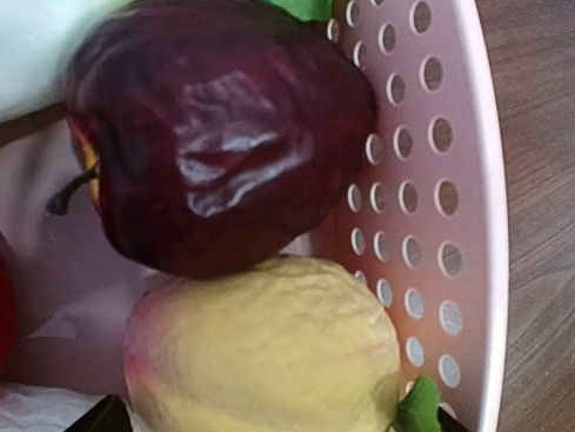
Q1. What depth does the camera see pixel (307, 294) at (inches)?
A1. The depth is 3.5 inches.

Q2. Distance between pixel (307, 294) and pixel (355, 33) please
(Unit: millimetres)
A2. About 81 millimetres.

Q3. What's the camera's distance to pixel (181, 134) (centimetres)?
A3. Its depth is about 6.9 centimetres.

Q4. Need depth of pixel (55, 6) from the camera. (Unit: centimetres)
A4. 7.7 centimetres, roughly.

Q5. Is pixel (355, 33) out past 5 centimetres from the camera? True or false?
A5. true

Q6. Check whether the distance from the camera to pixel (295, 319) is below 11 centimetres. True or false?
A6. true

